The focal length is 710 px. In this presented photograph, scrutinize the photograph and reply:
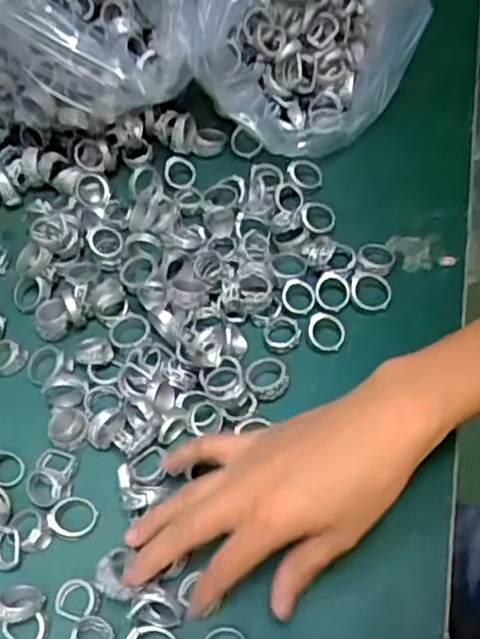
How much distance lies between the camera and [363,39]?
0.576 meters

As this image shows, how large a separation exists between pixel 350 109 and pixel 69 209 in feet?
0.701

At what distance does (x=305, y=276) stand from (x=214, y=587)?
226 millimetres

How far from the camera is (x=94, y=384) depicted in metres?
0.444

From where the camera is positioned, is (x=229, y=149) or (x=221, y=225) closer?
(x=221, y=225)

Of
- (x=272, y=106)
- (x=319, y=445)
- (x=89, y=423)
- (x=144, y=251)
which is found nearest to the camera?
(x=319, y=445)

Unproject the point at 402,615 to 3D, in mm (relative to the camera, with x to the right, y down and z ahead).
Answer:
(85, 154, 344)

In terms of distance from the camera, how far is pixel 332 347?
0.444 m

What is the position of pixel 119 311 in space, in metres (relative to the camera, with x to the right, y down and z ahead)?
(-0.080, -0.003, 0.481)

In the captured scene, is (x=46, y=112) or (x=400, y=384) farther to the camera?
(x=46, y=112)

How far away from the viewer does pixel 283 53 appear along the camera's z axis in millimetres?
541

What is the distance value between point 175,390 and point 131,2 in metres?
0.292

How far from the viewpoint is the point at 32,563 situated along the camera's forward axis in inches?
15.23

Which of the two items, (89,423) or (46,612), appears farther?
(89,423)

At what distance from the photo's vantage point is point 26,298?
501mm

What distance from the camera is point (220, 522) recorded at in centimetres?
32.9

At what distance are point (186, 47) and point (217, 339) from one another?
21.1 centimetres

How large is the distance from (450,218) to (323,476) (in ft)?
0.825

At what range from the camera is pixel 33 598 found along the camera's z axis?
14.30 inches

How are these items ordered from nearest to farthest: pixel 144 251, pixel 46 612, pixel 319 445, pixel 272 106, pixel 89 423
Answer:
pixel 319 445 < pixel 46 612 < pixel 89 423 < pixel 144 251 < pixel 272 106

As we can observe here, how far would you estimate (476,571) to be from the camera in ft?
1.517

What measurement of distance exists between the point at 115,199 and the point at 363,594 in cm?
33.0

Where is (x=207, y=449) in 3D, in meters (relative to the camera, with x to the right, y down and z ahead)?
(-0.017, 0.069, 0.367)
